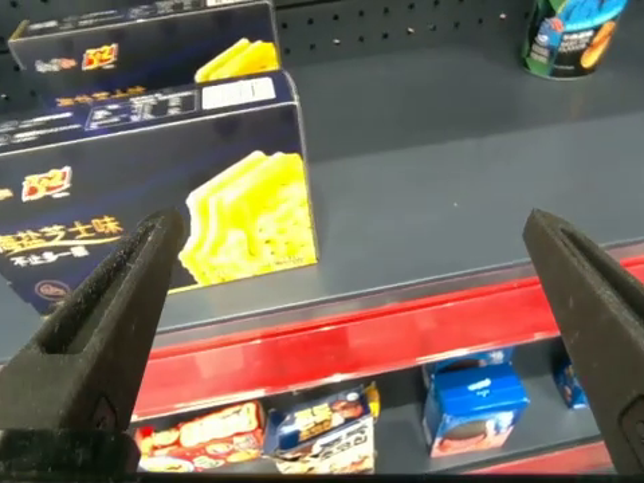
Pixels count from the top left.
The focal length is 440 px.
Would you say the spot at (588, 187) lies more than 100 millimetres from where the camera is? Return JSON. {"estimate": true}
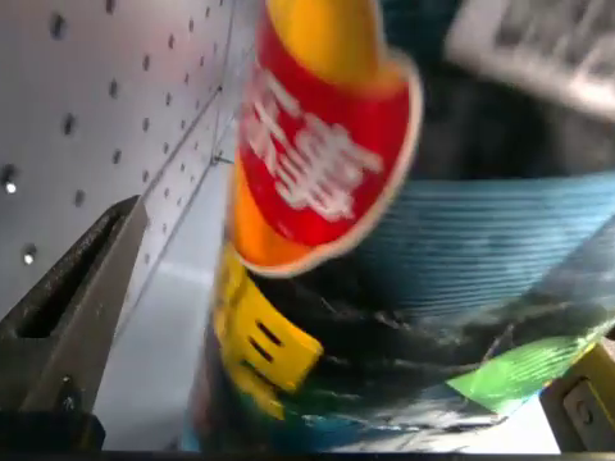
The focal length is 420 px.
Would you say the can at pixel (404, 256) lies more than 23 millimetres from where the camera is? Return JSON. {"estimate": true}
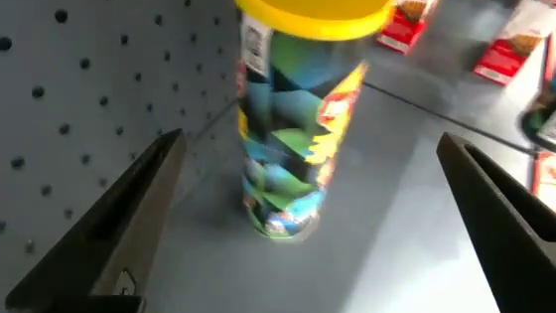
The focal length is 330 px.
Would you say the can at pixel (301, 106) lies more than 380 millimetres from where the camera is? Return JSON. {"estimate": false}
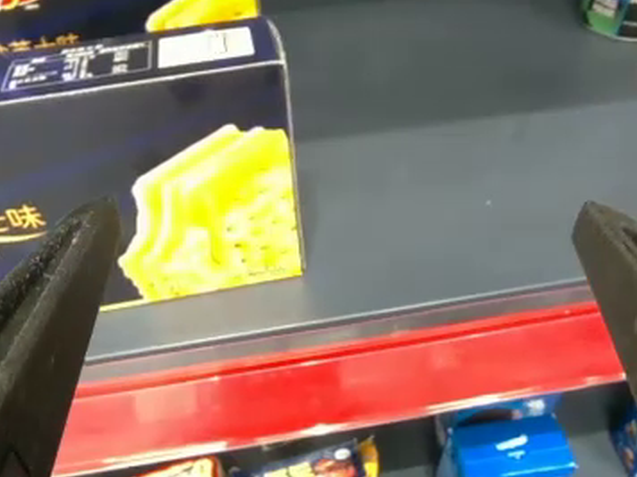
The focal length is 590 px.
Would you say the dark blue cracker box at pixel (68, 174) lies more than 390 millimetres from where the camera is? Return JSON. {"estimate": false}
